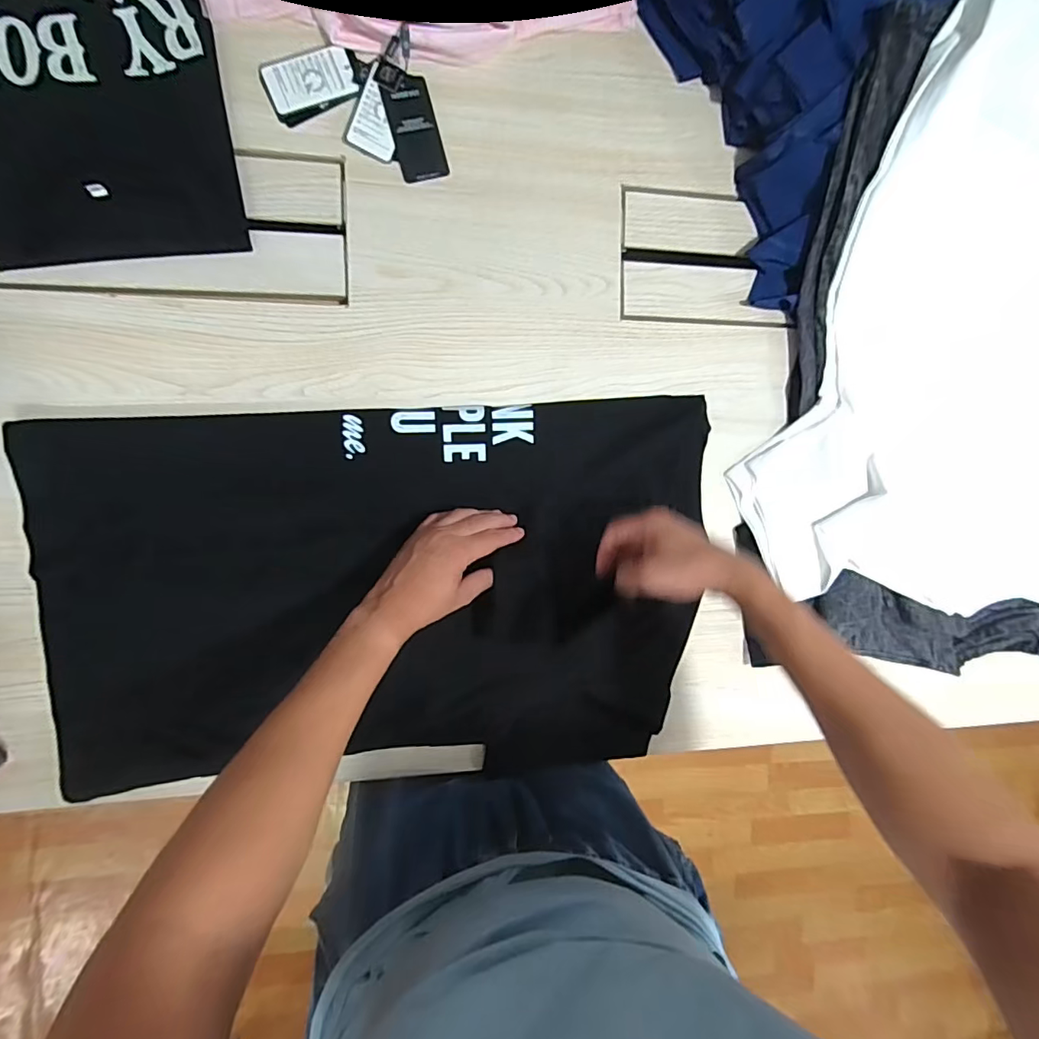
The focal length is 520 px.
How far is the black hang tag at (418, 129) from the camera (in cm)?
55.1
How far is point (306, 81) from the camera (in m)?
0.53
